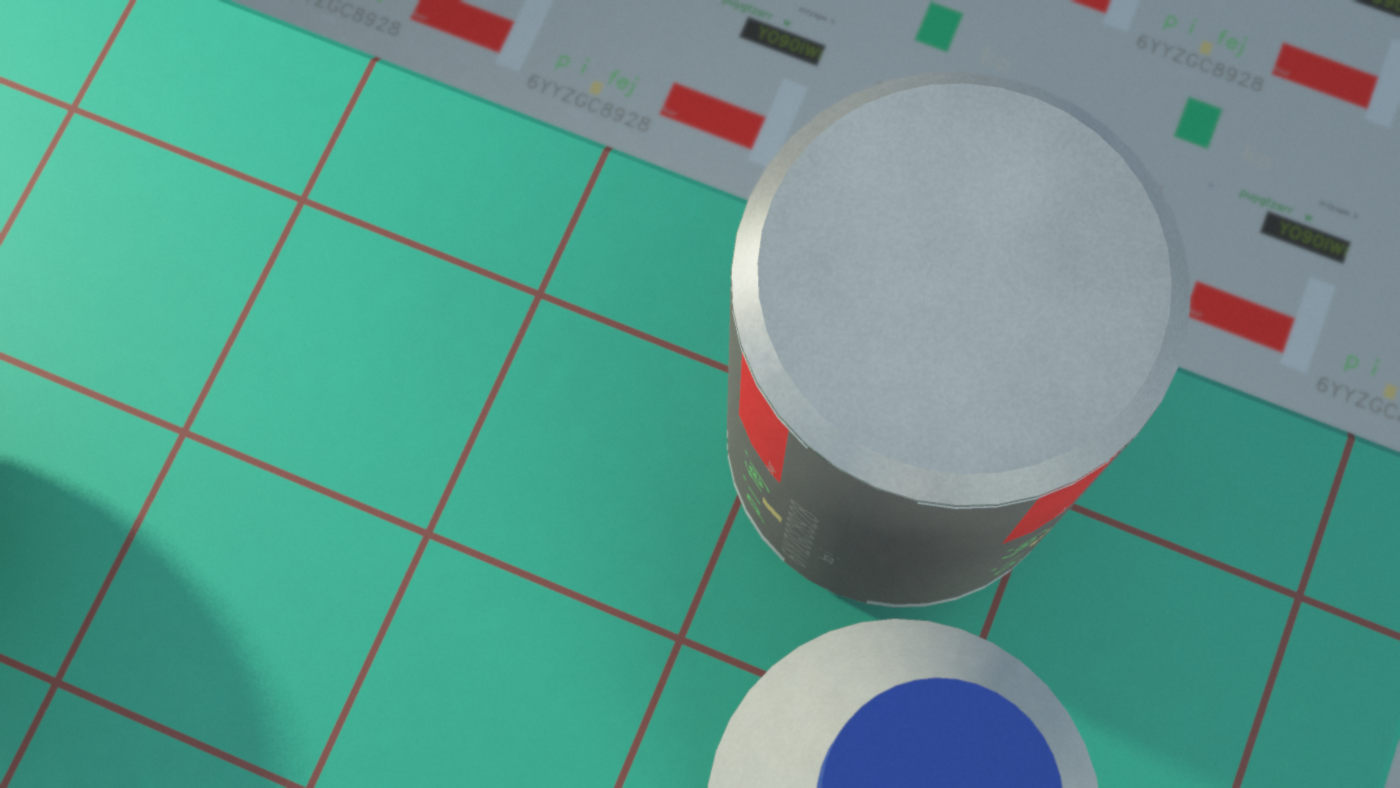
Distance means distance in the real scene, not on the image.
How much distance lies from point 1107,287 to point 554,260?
0.154m

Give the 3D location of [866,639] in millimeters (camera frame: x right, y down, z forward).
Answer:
(25, 37, 268)

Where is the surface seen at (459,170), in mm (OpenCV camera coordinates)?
(-55, -51, 411)

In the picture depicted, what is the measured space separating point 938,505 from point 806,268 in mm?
43

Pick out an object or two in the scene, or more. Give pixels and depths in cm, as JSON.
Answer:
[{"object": "can", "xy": [943, 331], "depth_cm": 28.4}]

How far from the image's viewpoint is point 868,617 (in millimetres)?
383

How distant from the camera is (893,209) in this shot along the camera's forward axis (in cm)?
29.0

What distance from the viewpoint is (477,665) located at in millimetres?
380

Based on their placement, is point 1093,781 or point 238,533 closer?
point 1093,781

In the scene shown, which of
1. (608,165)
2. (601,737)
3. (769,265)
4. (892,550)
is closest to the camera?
(769,265)

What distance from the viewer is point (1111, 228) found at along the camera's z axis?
28.9 centimetres

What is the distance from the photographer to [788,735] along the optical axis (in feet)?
0.835

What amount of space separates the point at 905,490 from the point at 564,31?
3.665 feet

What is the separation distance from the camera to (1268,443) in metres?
0.392

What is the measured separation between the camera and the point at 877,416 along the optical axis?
0.281 m

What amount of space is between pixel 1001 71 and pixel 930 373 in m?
1.100

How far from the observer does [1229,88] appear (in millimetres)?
1335
